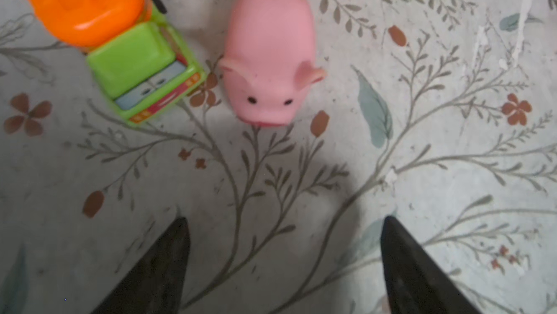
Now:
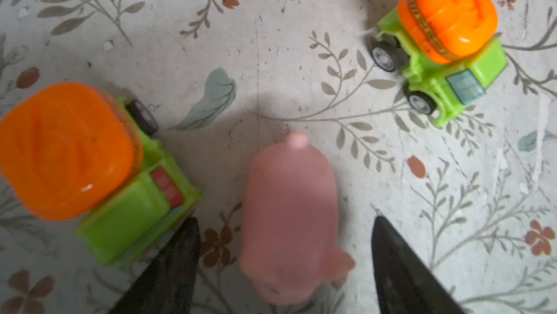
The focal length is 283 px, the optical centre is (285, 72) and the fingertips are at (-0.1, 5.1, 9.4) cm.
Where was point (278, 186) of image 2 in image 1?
[258, 6]
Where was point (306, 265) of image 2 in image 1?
[283, 74]
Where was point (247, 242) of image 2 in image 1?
[229, 51]
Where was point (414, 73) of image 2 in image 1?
out of view
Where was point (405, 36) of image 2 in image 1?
out of view
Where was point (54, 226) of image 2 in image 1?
[52, 58]
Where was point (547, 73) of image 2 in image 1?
out of view
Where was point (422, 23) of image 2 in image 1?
out of view
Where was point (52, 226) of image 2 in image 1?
[51, 57]
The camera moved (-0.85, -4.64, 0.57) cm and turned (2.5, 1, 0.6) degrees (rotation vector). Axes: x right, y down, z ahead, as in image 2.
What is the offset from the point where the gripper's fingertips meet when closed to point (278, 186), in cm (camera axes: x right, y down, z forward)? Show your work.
Same point in image 1: (258, 6)
Lens distortion: small
Corrected for the turn = (258, 6) rotated by (-2.5, -1, -0.6) degrees = (253, 19)
Shift in y = 19 − 186 = -167 px
Pixels from centre = 19 − 72 = -53 px
Depth = (focal length × move down − pixels from centre × move ahead) ÷ shift = (283 × (-4.64) − (-53) × 0.57) ÷ (-167) = (-1313.12 − (-30.21)) ÷ (-167) = -1282.91 ÷ (-167) = 7.7 cm
Right of the camera ≈ -0.2 cm
Down from the camera ≈ 2.9 cm
Offset = (right, down, depth) − fingertips = (-0.2, 2.9, 7.7) − (-0.1, 5.1, 9.4) = (-0.1, -2.2, -1.7) cm
Between the fingers? no
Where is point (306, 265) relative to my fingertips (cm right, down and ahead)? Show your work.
Same point in image 1: (283, 74)
Lens distortion: small
Corrected for the turn = (283, 74) rotated by (-2.5, -1, -0.6) degrees = (278, 86)
Shift in y = 86 − 265 = -179 px
Pixels from centre = 86 − 72 = 14 px
Depth = (focal length × move down − pixels from centre × move ahead) ÷ shift = (283 × (-4.64) − 14 × 0.57) ÷ (-179) = (-1313.12 − 7.98) ÷ (-179) = -1321.1 ÷ (-179) = 7.4 cm
Right of the camera ≈ 0.6 cm
Down from the camera ≈ 4.7 cm
Offset = (right, down, depth) − fingertips = (0.6, 4.7, 7.4) − (-0.1, 5.1, 9.4) = (0.7, -0.4, -2.0) cm
Between the fingers? maybe
